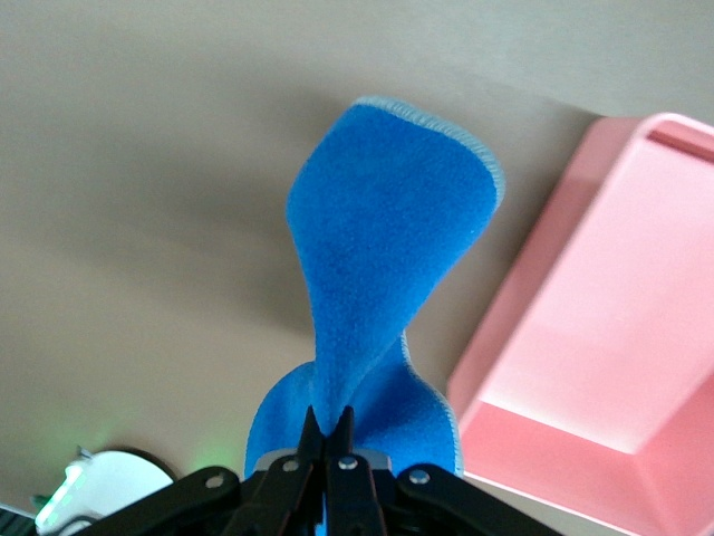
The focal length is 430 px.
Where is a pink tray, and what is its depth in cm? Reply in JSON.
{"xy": [581, 384], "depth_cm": 44.0}
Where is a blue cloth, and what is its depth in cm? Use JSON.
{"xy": [397, 190], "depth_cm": 15.8}
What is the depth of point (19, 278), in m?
0.494
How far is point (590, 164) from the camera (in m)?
0.311
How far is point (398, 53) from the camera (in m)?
0.342
